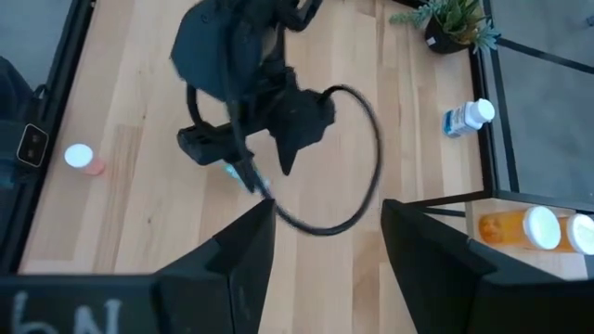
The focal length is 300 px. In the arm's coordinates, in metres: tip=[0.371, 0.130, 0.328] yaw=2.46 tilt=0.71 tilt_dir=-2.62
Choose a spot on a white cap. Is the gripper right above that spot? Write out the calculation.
White cap: at (541, 223)
Where the gripper would land: (234, 247)
Error right in the image: about 0.306 m
Error up in the image: about 0.021 m
Image right, in the arm's axes = (cos(yaw), sin(yaw)) = (cos(2.46), sin(2.46)) = (-0.777, 0.630)
Image up, in the arm's axes = (-sin(yaw), cos(yaw)) = (-0.630, -0.777)
Move = error right * image right + error up * image up = 0.306 * (-0.777, 0.630) + 0.021 * (-0.630, -0.777) = (-0.251, 0.176) m
New position = tip + move = (0.371, 0.130) + (-0.251, 0.176) = (0.120, 0.306) m
Distance to move = sqrt((-0.251)^2 + 0.176^2) = 0.307 m
Lined up (within 0.02 m)? 0.307 >= 0.02, so no
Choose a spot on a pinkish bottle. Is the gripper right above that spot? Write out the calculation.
Pinkish bottle: at (81, 159)
Where the gripper would land: (234, 247)
Error right in the image: about -0.181 m
Error up in the image: about 0.091 m
Image right, in the arm's axes = (cos(yaw), sin(yaw)) = (cos(2.46), sin(2.46)) = (-0.777, 0.630)
Image up, in the arm's axes = (-sin(yaw), cos(yaw)) = (-0.630, -0.777)
Move = error right * image right + error up * image up = -0.181 * (-0.777, 0.630) + 0.091 * (-0.630, -0.777) = (0.083, -0.185) m
New position = tip + move = (0.371, 0.130) + (0.083, -0.185) = (0.454, -0.055) m
Distance to move = sqrt(0.083^2 + (-0.185)^2) = 0.203 m
Lined up (within 0.02 m)? 0.203 >= 0.02, so no
